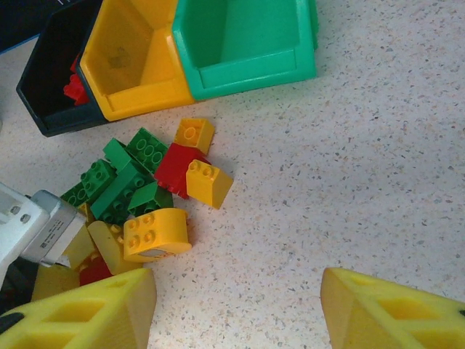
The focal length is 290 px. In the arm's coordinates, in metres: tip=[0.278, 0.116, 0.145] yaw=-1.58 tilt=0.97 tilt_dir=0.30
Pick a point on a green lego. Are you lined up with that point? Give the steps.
Green lego: at (144, 147)
Where the gripper would land if lowered vertically: (313, 299)
Gap right in the image ≈ -0.155 m
Gap up in the image ≈ 0.152 m
Image right, in the arm's axes = (cos(yaw), sin(yaw)) = (cos(-1.58), sin(-1.58)) = (-0.009, -1.000)
Image up, in the arm's axes = (-sin(yaw), cos(yaw)) = (1.000, -0.009)
Move = gap right × image right + gap up × image up = -0.155 × (-0.009, -1.000) + 0.152 × (1.000, -0.009) = (0.153, 0.154) m
New position = tip + move = (0.278, 0.116) + (0.153, 0.154) = (0.431, 0.270) m
Distance to move = √(0.153² + 0.154²) = 0.217 m
Lined up (within 0.02 m)? 0.217 ≥ 0.02, so no
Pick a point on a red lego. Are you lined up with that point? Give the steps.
Red lego: at (170, 174)
Where the gripper would land if lowered vertically: (313, 299)
Gap right in the image ≈ -0.111 m
Gap up in the image ≈ 0.107 m
Image right, in the arm's axes = (cos(yaw), sin(yaw)) = (cos(-1.58), sin(-1.58)) = (-0.009, -1.000)
Image up, in the arm's axes = (-sin(yaw), cos(yaw)) = (1.000, -0.009)
Move = gap right × image right + gap up × image up = -0.111 × (-0.009, -1.000) + 0.107 × (1.000, -0.009) = (0.108, 0.110) m
New position = tip + move = (0.278, 0.116) + (0.108, 0.110) = (0.386, 0.226) m
Distance to move = √(0.108² + 0.110²) = 0.154 m
Lined up (within 0.02 m)? 0.154 ≥ 0.02, so no
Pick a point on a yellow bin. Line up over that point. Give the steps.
Yellow bin: at (131, 68)
Where the gripper would land if lowered vertically: (313, 299)
Gap right in the image ≈ -0.192 m
Gap up in the image ≈ 0.277 m
Image right, in the arm's axes = (cos(yaw), sin(yaw)) = (cos(-1.58), sin(-1.58)) = (-0.009, -1.000)
Image up, in the arm's axes = (-sin(yaw), cos(yaw)) = (1.000, -0.009)
Move = gap right × image right + gap up × image up = -0.192 × (-0.009, -1.000) + 0.277 × (1.000, -0.009) = (0.279, 0.190) m
New position = tip + move = (0.278, 0.116) + (0.279, 0.190) = (0.557, 0.306) m
Distance to move = √(0.279² + 0.190²) = 0.338 m
Lined up already (within 0.02 m)? 0.338 ≥ 0.02, so no
